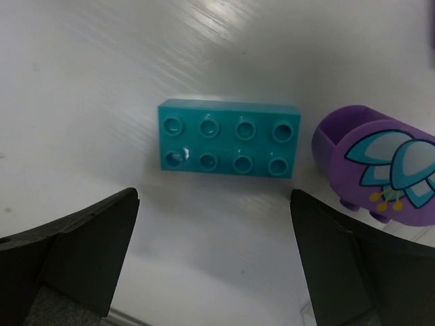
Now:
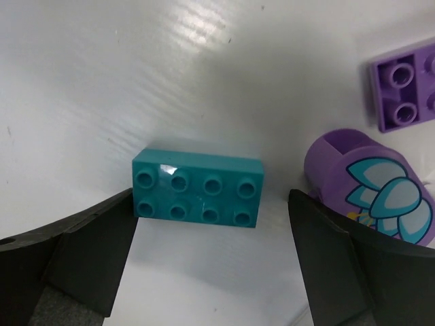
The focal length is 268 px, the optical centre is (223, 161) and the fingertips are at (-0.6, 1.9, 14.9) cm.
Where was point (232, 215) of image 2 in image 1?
[266, 163]
